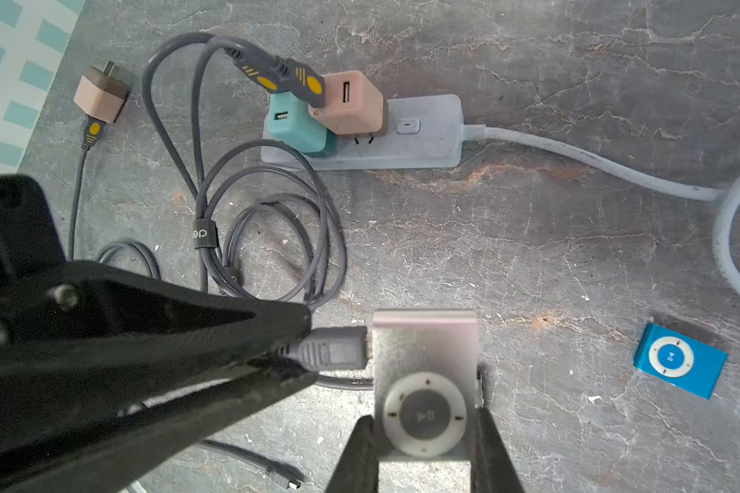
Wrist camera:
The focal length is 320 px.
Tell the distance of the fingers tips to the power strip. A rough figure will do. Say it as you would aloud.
eight inches
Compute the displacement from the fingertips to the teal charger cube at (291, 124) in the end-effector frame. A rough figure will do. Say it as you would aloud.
three inches left, three inches up, seven inches forward
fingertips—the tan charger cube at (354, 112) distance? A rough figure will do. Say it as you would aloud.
seven inches
